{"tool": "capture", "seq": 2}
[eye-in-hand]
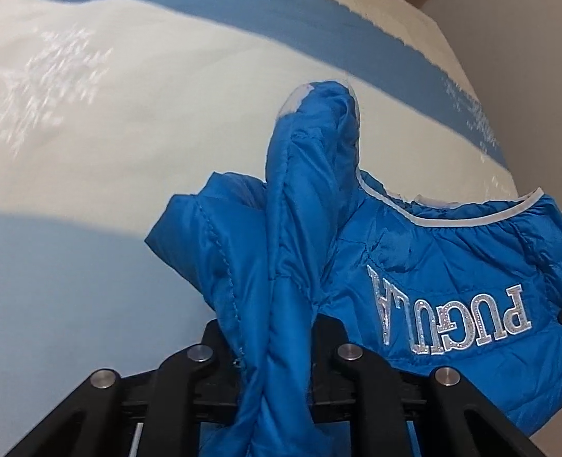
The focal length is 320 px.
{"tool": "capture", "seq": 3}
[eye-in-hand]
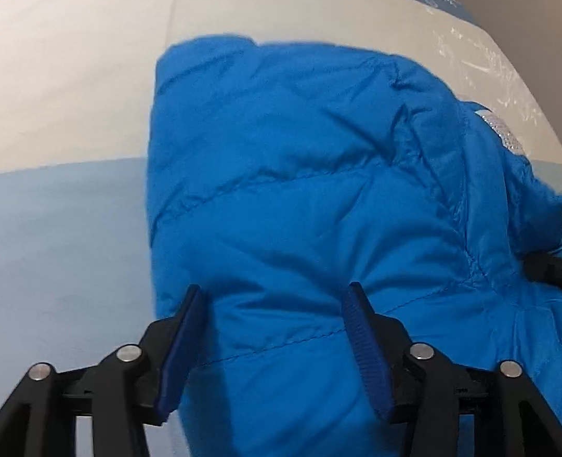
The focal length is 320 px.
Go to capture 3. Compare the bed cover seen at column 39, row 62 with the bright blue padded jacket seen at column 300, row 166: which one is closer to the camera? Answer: The bright blue padded jacket sits closer.
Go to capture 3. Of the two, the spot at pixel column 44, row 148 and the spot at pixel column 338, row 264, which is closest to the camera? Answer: The spot at pixel column 338, row 264 is in front.
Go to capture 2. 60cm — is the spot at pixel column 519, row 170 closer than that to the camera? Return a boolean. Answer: False
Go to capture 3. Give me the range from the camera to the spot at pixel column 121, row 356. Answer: It's about 6.9cm away.
